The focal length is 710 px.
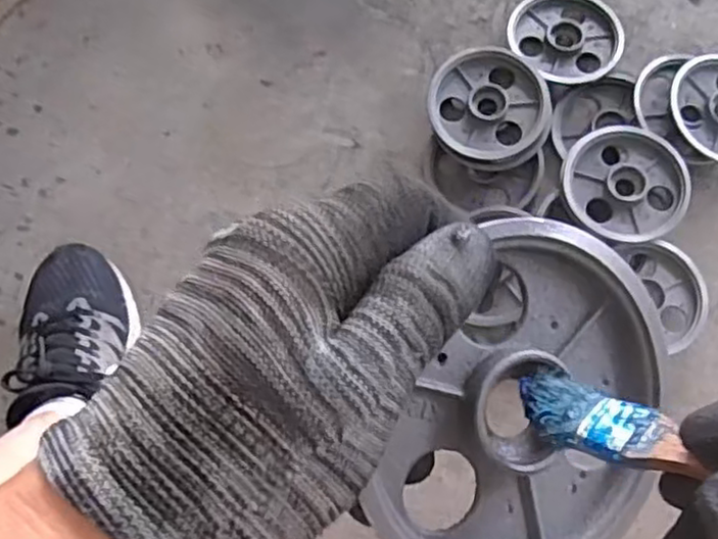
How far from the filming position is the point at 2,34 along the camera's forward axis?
90.0 cm

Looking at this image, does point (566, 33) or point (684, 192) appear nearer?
point (684, 192)

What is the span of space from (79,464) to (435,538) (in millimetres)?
112

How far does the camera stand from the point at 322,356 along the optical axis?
0.170m

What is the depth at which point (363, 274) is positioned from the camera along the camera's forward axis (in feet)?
0.631

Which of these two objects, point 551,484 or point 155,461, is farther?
point 551,484

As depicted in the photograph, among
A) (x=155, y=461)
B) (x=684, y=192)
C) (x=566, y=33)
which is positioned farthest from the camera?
(x=566, y=33)

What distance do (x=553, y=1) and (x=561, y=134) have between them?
0.163m

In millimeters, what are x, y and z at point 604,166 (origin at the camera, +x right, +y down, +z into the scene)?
(248, -100, 707)

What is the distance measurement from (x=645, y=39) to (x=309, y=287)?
75.7 cm

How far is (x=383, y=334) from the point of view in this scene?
179mm

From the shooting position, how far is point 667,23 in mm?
811

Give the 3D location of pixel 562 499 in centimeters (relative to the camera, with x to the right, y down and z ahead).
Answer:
(7.3, 8.3, 23.9)

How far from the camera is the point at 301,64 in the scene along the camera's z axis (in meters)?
0.847

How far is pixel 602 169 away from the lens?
0.705 meters

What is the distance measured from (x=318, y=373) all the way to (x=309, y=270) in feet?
0.088

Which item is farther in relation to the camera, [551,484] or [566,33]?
[566,33]

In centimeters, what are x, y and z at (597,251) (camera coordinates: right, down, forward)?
(8.2, -0.6, 23.5)

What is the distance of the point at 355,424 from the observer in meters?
0.170

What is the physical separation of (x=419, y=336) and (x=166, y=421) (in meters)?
0.064

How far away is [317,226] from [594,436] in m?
0.099

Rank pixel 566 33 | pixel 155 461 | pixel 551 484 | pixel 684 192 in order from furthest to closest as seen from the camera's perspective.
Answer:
pixel 566 33 → pixel 684 192 → pixel 551 484 → pixel 155 461

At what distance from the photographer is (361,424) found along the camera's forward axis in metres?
0.170
